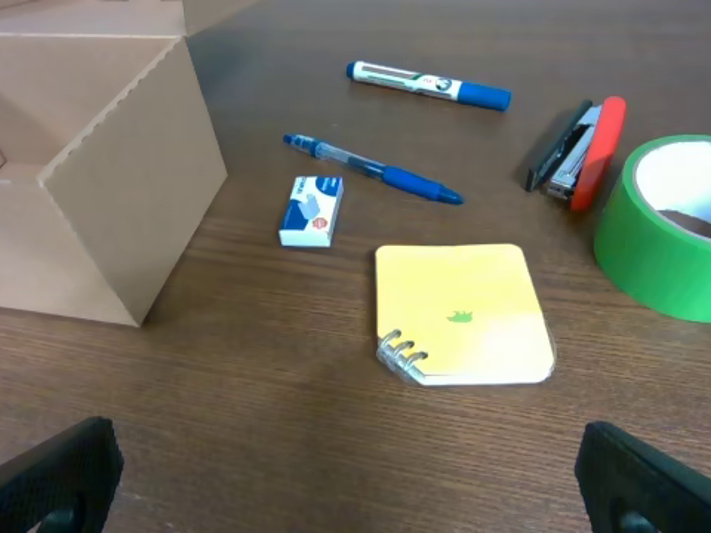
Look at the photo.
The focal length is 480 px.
**Which is nearer to the camera, would you say: the blue marker at (467, 94) or the small white-blue eraser box?**
The small white-blue eraser box.

**i need the depth for the blue pen at (394, 176)**
0.318 m.

**Give me the width of the small white-blue eraser box, please.**
0.031 m.

**What's the range from the camera to the yellow notepad?**
0.245 m.

